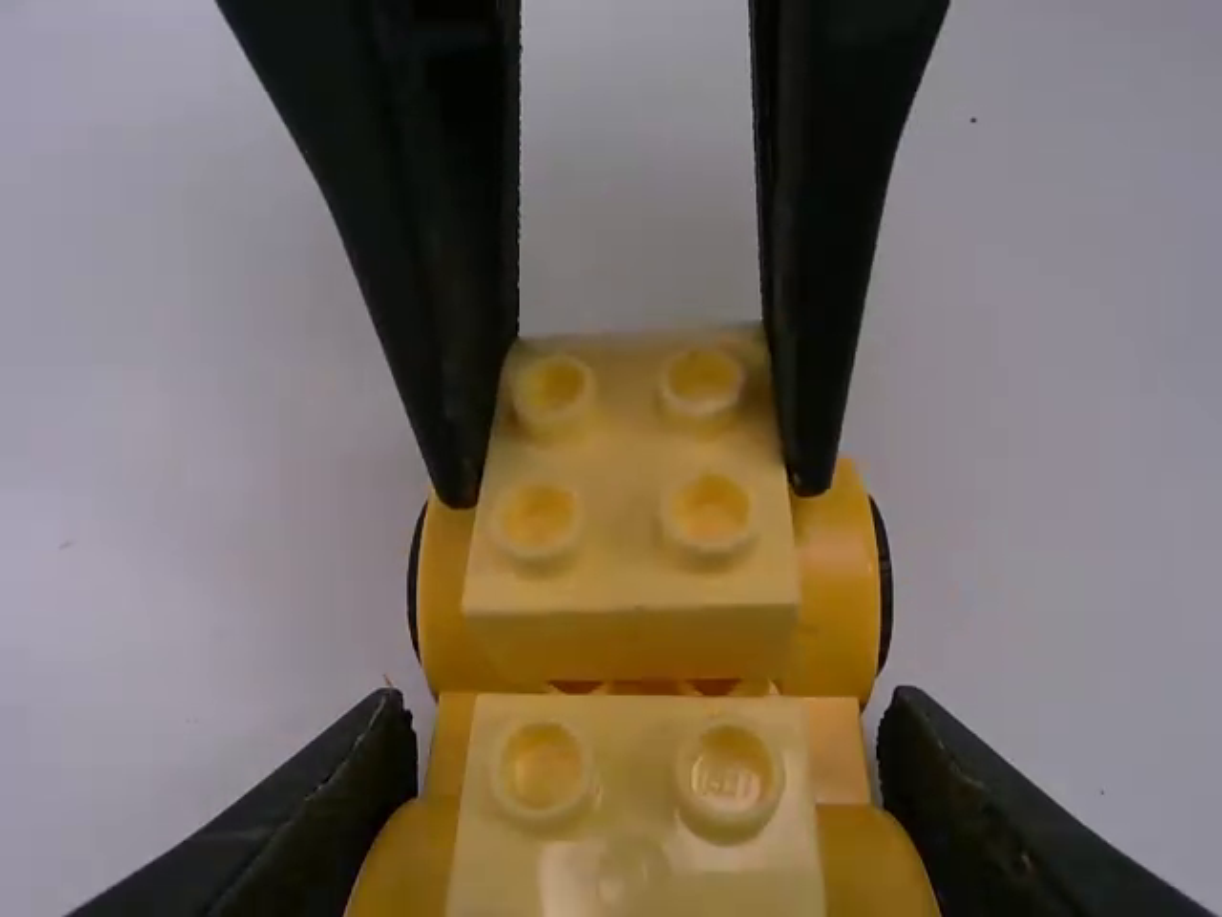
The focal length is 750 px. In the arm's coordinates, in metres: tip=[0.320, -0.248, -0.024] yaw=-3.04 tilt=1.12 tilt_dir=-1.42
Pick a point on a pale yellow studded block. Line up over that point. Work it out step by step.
Pale yellow studded block: at (634, 841)
Going straight down, the gripper lands at: (631, 736)
Offset right in the image ~ 0.002 m
Offset up in the image ~ -0.018 m
Image right, in the arm's axes = (cos(yaw), sin(yaw)) = (cos(-3.04), sin(-3.04)) = (-0.995, -0.101)
Image up, in the arm's axes = (-sin(yaw), cos(yaw)) = (0.101, -0.995)
Move = offset right * image right + offset up * image up = 0.002 * (-0.995, -0.101) + (-0.018) * (0.101, -0.995) = (-0.004, 0.018) m
Target = tip + move = (0.320, -0.248) + (-0.004, 0.018) = (0.316, -0.230) m
Length of the move = sqrt((-0.004)**2 + 0.018**2) = 0.018 m
Already lined up (within 0.02 m)? 0.018 < 0.02, so yes
